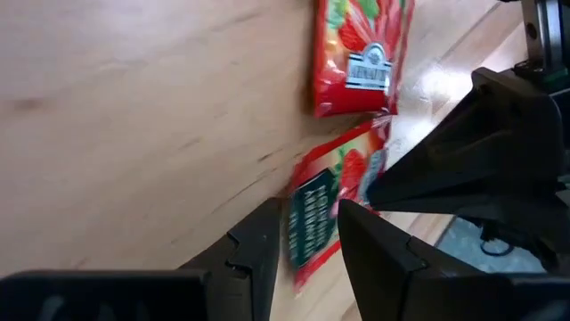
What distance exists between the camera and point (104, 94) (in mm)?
51

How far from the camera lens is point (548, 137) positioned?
0.114m

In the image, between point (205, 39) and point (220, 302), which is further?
point (205, 39)

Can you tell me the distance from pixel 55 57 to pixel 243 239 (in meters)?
0.051

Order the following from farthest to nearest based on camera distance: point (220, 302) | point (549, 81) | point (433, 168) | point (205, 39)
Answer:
point (433, 168) → point (549, 81) → point (205, 39) → point (220, 302)

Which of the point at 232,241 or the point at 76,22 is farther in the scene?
the point at 232,241

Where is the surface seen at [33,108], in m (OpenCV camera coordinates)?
(-0.040, -0.009, 0.045)

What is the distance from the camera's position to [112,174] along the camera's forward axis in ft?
0.184

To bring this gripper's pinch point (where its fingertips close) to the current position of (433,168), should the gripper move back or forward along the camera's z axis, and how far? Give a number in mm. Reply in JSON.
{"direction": "forward", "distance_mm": 29}

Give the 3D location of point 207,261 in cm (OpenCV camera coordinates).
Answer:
(-1.6, 2.0, 6.0)

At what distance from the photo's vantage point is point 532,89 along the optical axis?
0.383ft

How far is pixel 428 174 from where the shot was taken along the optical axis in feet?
0.459

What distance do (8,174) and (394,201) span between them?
0.474 feet

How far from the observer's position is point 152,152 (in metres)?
0.060

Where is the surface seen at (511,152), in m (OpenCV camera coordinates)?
(0.097, -0.005, 0.124)

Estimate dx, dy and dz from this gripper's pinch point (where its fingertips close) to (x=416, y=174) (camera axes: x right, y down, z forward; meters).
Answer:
(0.054, -0.013, 0.033)

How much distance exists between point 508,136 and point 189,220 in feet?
0.435

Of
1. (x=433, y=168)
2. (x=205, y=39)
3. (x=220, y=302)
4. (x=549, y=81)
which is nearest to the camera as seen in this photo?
(x=220, y=302)

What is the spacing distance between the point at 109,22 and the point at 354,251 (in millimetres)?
81

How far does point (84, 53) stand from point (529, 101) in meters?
0.147

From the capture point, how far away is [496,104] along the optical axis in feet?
0.435

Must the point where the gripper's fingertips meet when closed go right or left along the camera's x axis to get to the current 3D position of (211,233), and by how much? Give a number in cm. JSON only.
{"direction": "left", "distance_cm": 3.0}

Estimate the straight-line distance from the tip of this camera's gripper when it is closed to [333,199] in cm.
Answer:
1.5

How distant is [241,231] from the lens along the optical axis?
75 millimetres

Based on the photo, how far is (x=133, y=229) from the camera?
0.206ft

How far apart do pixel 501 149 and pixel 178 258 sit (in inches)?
5.37
